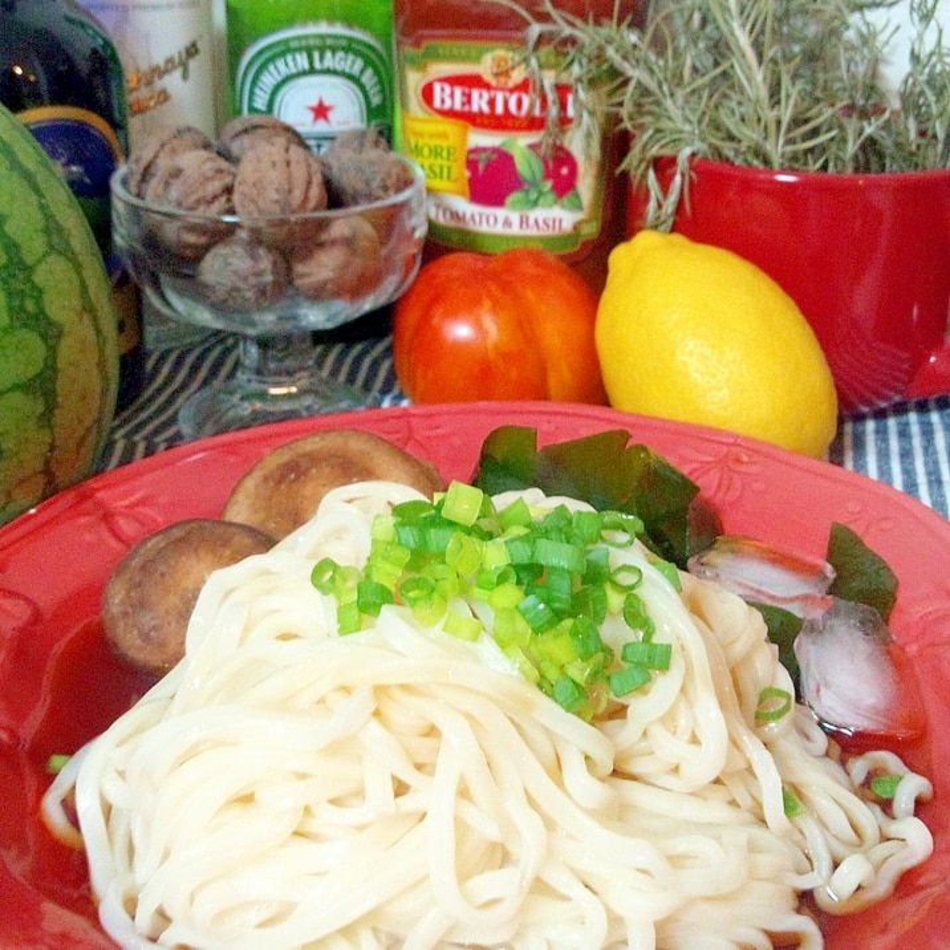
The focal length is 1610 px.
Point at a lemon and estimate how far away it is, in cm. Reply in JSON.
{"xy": [711, 345], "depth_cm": 49.3}
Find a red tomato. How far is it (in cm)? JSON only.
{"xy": [496, 331], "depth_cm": 53.2}
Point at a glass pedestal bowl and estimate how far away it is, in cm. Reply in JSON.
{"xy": [271, 292], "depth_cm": 51.3}
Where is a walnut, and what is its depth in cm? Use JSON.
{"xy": [340, 262], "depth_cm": 51.4}
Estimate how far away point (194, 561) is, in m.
0.409
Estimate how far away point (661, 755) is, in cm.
37.3
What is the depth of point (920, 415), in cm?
56.3
